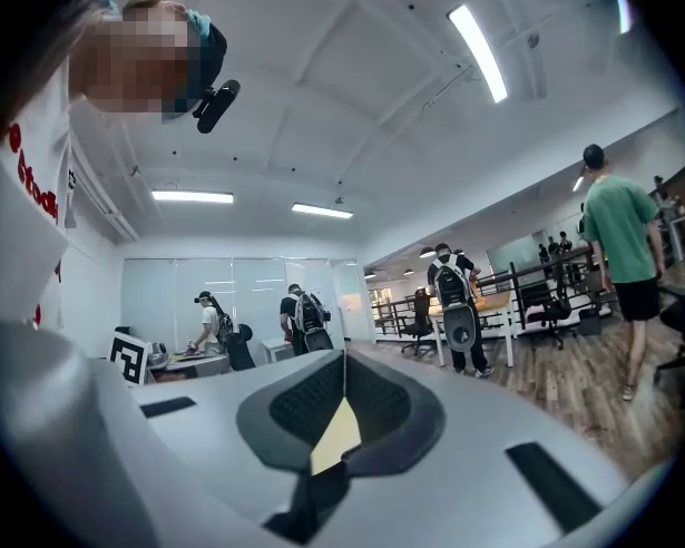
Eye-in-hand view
Prompt: Need depth of the surface at (292, 159) from the camera.
A: 8.2 feet B: 12.7 feet
Response: A

Prompt: Find the distance between the surface at (255, 148) and the camera.
A: 1.0 feet B: 6.9 feet C: 1.9 feet D: 3.6 feet
Response: B

Prompt: Who's closer to the camera, the surface at (422, 360) or the surface at (349, 332)?
A: the surface at (422, 360) B: the surface at (349, 332)
Response: A

